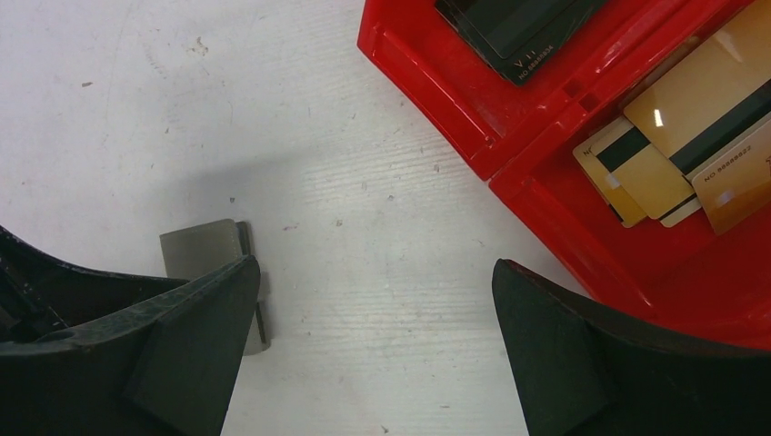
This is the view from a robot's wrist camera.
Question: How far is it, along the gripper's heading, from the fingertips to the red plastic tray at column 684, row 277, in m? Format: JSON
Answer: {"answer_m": 0.03}

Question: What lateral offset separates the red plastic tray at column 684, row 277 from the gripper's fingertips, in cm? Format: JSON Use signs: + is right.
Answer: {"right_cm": 17}

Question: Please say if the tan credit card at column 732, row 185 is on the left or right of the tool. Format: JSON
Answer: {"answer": "right"}

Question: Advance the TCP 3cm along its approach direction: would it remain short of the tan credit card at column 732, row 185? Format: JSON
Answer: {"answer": true}

